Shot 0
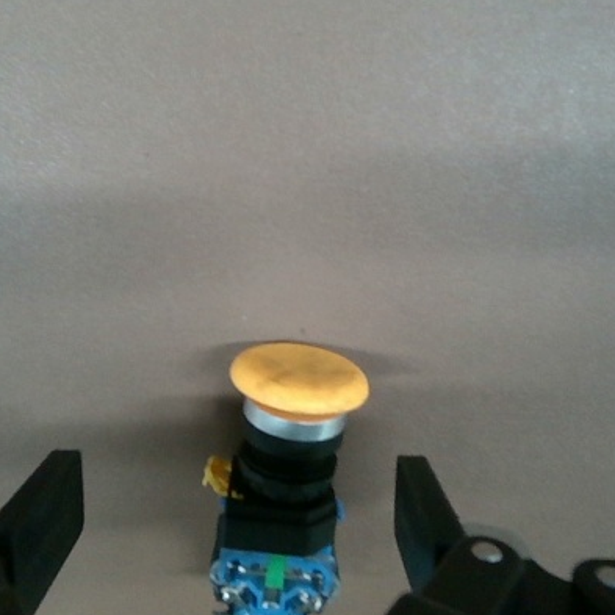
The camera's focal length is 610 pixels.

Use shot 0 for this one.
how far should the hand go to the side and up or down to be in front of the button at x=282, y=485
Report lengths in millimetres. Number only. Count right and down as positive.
(12, -3)
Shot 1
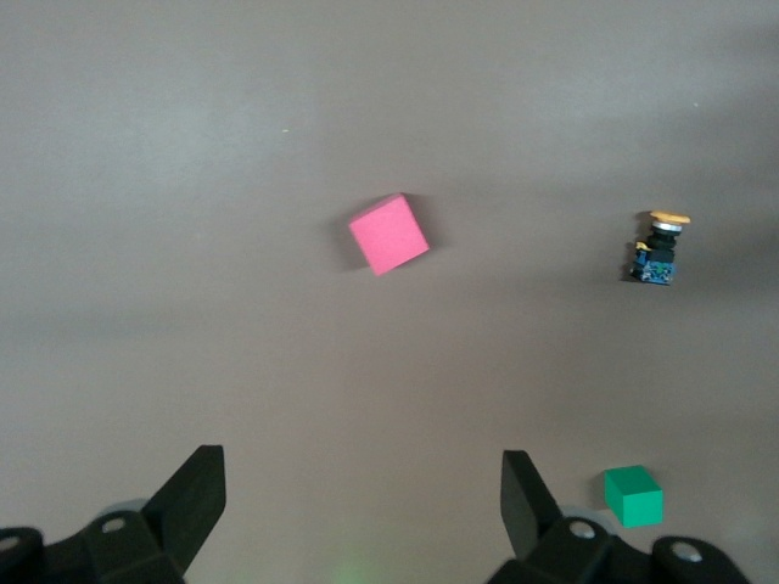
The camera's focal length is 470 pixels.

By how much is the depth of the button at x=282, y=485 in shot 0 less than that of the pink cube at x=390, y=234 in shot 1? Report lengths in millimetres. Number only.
298
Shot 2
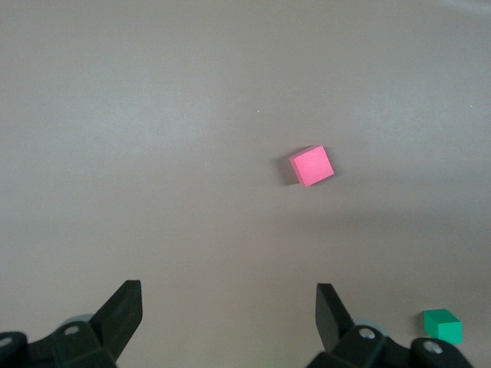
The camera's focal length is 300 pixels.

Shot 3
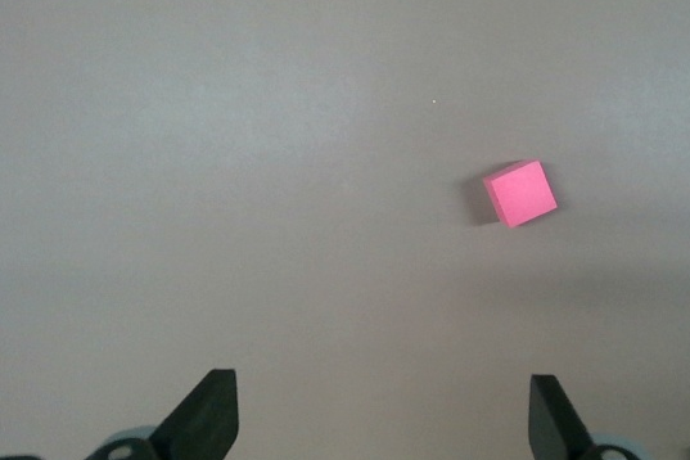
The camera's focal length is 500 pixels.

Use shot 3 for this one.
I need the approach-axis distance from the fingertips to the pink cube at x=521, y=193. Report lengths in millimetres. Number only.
405
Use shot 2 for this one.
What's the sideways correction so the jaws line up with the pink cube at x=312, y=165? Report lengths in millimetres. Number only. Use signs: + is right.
130
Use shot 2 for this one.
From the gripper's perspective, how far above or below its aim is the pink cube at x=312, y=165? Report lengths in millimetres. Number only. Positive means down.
-67
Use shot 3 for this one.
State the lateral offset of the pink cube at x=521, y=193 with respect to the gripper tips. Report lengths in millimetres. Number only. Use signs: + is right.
129
